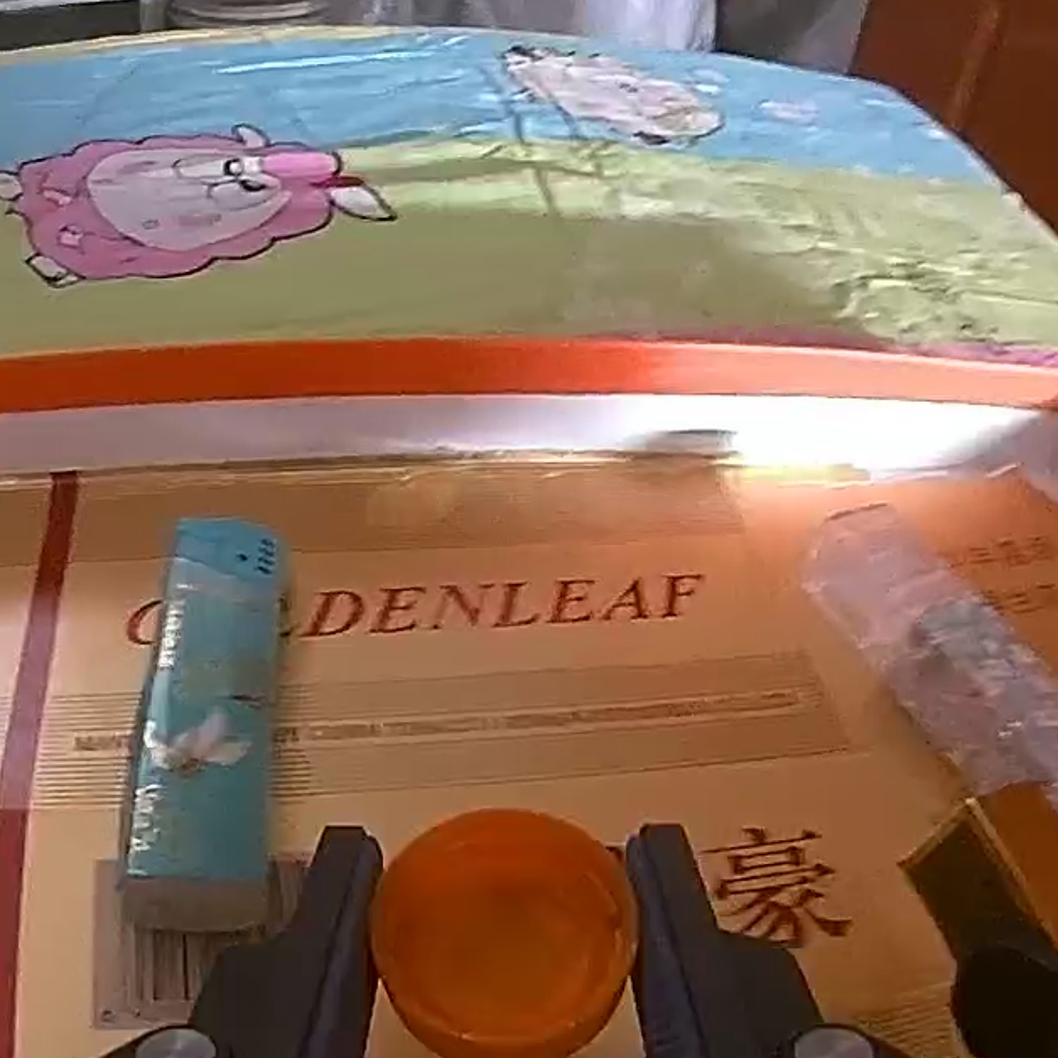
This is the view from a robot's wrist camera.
In this photo, the way the small orange cup must go, left or right, to reach the teal stick-shaped pack is left.
Along the image's vertical axis, the small orange cup is displaced from the teal stick-shaped pack in this direction: down.
